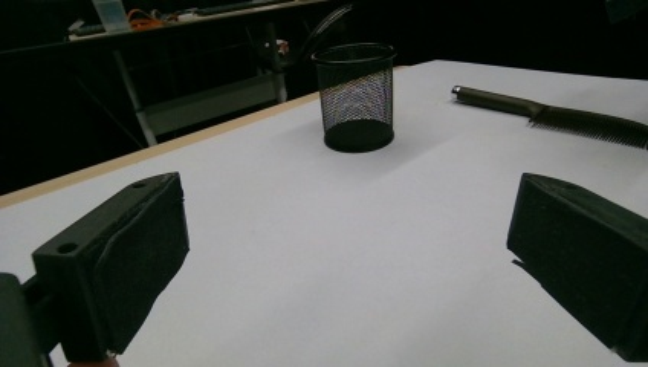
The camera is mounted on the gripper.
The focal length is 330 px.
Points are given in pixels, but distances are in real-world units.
the spot at column 495, row 89 / the spot at column 168, row 329 distance: 518 mm
sensor-to-spot at column 252, row 20 distance: 1134 mm
line length the spot at column 436, row 321 to the comb located at column 558, row 116: 313 mm
estimated 3D distance, the cup located at column 355, row 95 to the spot at column 495, row 142: 161 mm
the comb located at column 558, row 116 camera distance: 370 mm
